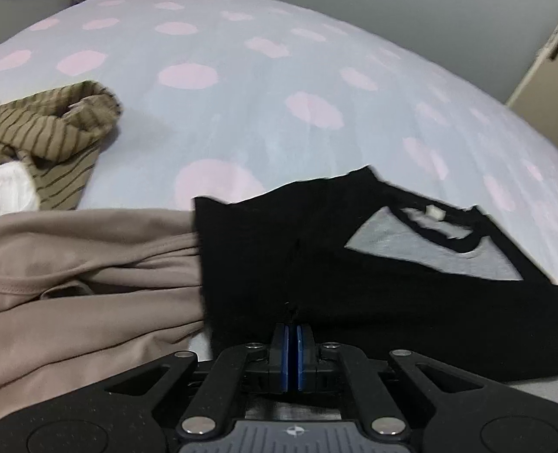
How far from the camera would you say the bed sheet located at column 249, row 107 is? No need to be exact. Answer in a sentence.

It's about 319 mm away.

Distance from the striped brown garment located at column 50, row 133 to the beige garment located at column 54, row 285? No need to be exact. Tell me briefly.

roughly 128 mm

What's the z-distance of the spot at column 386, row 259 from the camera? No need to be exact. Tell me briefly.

Close to 232 mm.

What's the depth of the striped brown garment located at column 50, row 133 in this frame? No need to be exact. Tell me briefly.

Maybe 190 mm.

